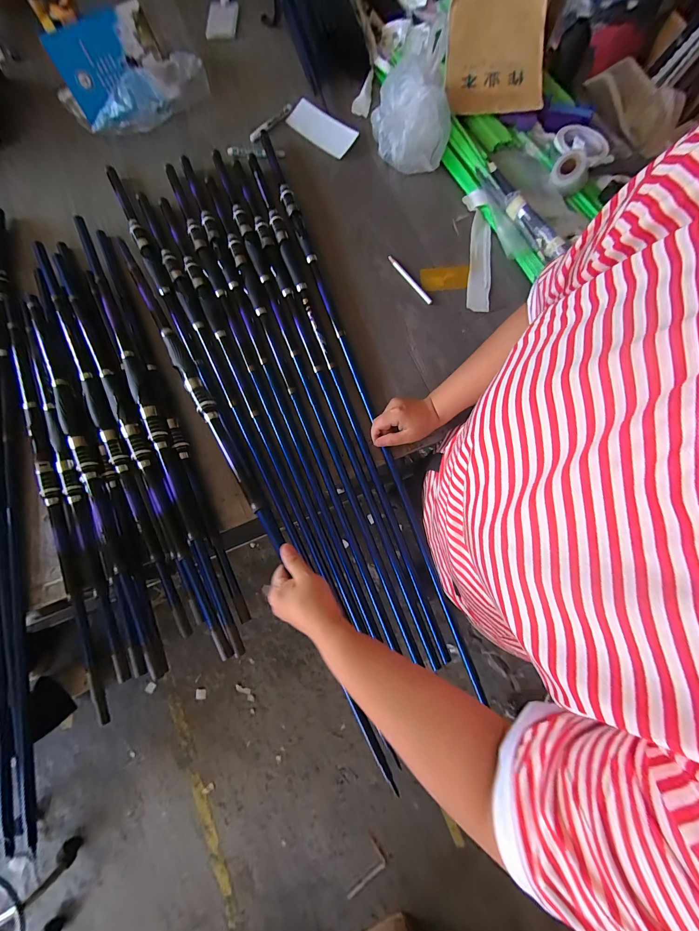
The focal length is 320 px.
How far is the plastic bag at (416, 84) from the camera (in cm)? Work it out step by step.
Opposite edges: (411, 26), (416, 173)
True size ≈ 29.1 cm
Apparent size = √((416 − 411)² + (173 − 26)²) = 147 px
Distance = focal length × true size / apparent size = 320 × 29.1 / 147 = 63.3 cm
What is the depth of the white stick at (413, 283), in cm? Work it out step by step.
Opposite edges: (388, 255), (432, 304)
True size ≈ 12.4 cm
Apparent size = √((432 − 388)² + (304 − 255)²) = 66 px
Distance = focal length × true size / apparent size = 320 × 12.4 / 66 = 60.1 cm
